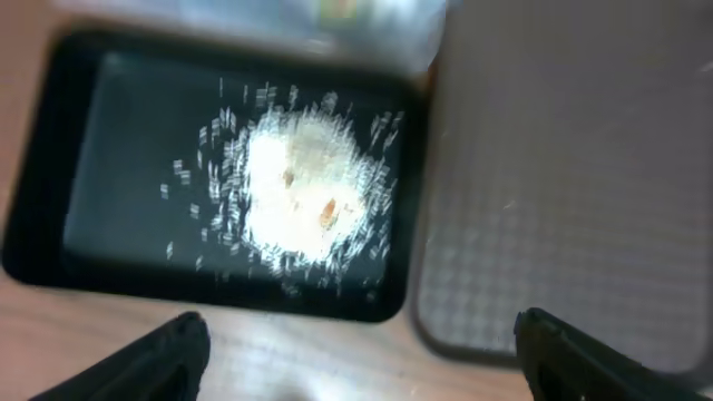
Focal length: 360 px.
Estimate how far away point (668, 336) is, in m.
0.32
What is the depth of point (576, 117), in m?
0.33
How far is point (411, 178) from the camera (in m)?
0.29
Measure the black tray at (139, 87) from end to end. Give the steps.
True size ≈ 27.7 cm
Opposite edges: (27, 151), (418, 197)
Size in pixels = sqrt((418 - 27)^2 + (197 - 151)^2) = 394 px
